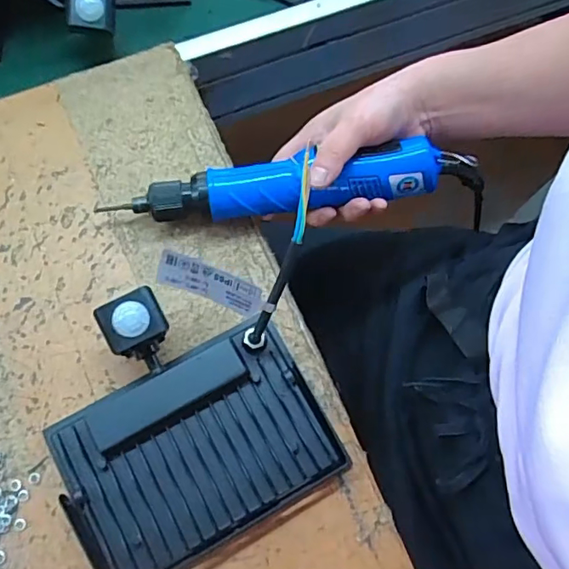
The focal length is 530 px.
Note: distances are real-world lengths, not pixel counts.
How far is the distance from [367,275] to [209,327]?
194 mm

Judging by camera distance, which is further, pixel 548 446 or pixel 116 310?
pixel 116 310

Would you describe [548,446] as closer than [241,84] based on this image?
Yes

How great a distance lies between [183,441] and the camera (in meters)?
0.37

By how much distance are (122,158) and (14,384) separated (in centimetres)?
20.0

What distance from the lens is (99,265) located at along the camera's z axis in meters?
0.42

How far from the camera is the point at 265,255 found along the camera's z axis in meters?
0.43

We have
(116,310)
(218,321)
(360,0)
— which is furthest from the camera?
(360,0)

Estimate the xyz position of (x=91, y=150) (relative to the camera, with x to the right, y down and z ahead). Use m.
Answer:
(-0.164, -0.113, 0.441)

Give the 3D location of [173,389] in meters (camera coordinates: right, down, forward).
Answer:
(-0.078, 0.074, 0.368)

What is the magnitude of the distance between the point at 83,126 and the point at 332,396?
12.15 inches

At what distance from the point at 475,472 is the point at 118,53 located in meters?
0.48

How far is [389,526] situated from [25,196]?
38.3 centimetres

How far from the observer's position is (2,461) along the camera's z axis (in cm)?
37.0

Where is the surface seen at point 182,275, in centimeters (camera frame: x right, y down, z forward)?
(-6.8, -0.6, 34.7)

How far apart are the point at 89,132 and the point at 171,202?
11.1 cm

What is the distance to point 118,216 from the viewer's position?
1.400 feet

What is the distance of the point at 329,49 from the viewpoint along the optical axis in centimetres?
59.0

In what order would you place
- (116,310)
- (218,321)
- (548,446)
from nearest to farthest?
1. (548,446)
2. (116,310)
3. (218,321)

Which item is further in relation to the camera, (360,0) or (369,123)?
(360,0)

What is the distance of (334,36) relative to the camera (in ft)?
1.87

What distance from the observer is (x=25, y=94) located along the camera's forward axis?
454mm

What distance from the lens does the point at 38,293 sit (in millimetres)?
406
